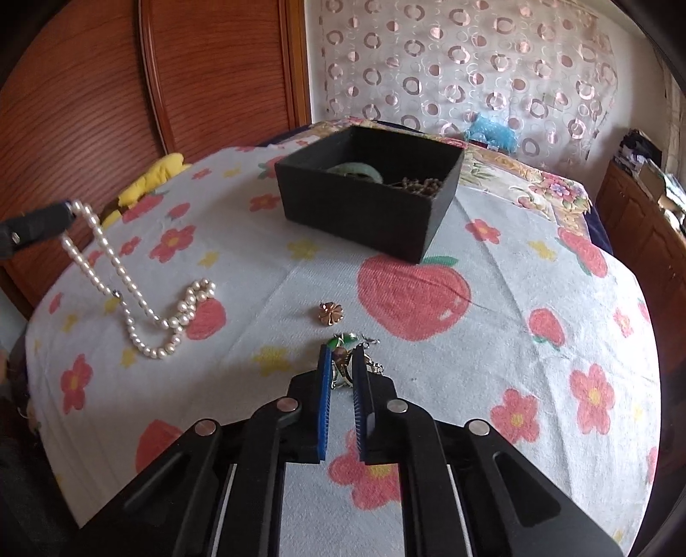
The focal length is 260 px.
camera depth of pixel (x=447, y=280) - 0.177 meters
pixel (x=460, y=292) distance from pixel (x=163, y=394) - 0.208 meters
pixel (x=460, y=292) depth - 0.170 meters
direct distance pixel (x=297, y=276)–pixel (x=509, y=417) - 0.165 meters
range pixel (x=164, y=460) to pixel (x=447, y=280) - 0.186 meters
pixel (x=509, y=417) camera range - 0.112 meters
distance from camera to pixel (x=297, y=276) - 0.186 meters
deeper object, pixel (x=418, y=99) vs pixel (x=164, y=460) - Pixel (x=418, y=99)
